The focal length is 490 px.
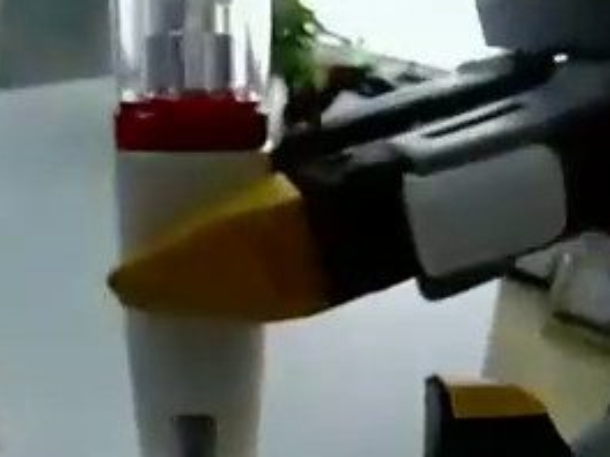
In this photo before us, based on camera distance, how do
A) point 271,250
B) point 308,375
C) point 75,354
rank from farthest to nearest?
point 308,375, point 75,354, point 271,250

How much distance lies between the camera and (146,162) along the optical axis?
10.0cm

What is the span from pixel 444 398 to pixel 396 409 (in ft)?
0.94

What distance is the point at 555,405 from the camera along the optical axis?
1.42 metres

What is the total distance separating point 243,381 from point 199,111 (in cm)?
6.8

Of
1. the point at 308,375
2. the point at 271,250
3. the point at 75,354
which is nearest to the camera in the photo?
the point at 271,250

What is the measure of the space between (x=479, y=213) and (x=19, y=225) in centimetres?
53.4

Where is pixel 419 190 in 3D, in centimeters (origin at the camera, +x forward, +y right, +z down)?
(9.1, 2.2, -0.7)

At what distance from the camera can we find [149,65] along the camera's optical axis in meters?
0.11

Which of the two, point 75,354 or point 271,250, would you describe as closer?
point 271,250

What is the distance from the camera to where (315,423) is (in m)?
0.34

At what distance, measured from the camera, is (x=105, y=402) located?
1.020 feet

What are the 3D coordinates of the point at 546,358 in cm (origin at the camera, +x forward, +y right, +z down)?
(164.5, 93.0, 49.5)

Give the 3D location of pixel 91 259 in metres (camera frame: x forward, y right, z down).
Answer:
(0.465, -0.215, 0.035)

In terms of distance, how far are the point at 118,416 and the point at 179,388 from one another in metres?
0.23

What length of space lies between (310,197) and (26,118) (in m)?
0.95

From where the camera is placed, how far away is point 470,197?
0.297 feet

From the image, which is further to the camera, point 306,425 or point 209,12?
point 306,425

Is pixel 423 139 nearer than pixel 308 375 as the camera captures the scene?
Yes

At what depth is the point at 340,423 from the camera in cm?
34.4

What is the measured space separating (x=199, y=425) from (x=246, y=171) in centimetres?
6.6

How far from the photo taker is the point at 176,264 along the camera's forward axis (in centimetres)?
9.7

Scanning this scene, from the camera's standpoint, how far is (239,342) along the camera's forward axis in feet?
0.38
